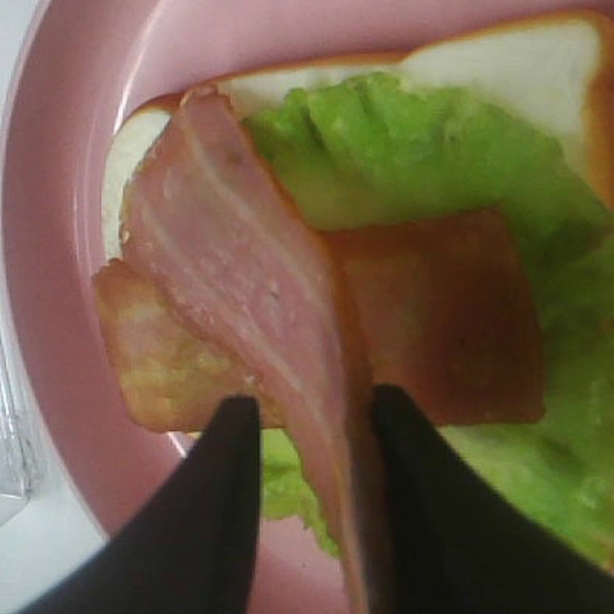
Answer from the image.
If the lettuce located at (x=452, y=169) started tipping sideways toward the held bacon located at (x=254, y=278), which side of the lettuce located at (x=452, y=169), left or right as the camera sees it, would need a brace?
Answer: left
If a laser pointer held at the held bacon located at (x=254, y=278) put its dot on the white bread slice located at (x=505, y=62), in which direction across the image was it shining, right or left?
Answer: right
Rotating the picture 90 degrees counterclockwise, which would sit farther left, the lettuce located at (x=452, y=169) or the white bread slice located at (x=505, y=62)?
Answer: the white bread slice
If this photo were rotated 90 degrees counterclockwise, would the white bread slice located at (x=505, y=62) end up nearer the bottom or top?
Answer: top
